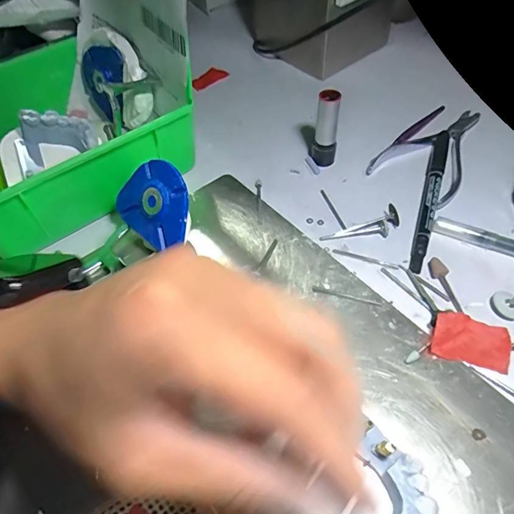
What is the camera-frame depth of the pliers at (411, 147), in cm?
33.9
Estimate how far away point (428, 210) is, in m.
0.30
